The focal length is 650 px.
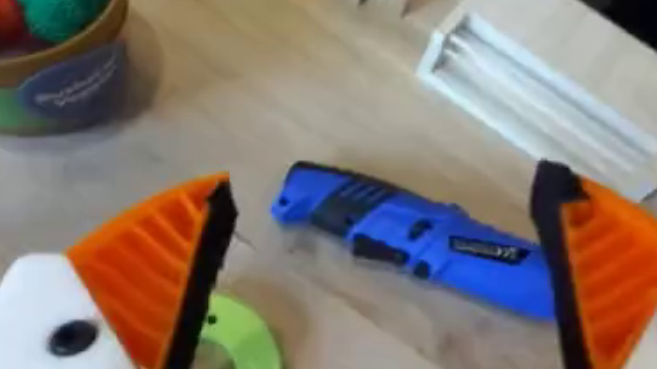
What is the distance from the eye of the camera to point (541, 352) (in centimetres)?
43.4

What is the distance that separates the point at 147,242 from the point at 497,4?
0.429 metres

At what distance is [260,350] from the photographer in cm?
38.3

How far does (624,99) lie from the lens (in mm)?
482

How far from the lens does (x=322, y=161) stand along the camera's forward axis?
476 millimetres

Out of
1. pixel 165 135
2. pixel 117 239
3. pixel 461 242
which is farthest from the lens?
pixel 165 135

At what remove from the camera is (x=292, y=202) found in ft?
1.369

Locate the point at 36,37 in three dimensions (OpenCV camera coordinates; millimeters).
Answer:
(-183, -92, 416)

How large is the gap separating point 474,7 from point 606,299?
41.1cm

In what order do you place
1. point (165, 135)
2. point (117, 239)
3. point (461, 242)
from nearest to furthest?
point (117, 239) < point (461, 242) < point (165, 135)

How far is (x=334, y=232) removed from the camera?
0.425m

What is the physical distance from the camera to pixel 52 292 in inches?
5.14

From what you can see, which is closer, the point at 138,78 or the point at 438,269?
the point at 438,269

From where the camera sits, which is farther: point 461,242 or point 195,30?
point 195,30

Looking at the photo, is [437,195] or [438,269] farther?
[437,195]

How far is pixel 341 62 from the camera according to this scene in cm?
52.3

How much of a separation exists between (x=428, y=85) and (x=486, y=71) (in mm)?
52

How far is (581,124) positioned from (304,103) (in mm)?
211

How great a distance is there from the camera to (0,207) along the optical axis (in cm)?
41.9

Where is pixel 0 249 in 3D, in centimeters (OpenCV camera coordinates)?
(-19.9, 4.0, 40.7)

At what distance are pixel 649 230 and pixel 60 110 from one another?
0.362 m

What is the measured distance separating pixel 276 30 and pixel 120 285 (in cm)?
41.8

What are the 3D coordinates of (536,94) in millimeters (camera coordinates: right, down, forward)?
(160, -69, 488)
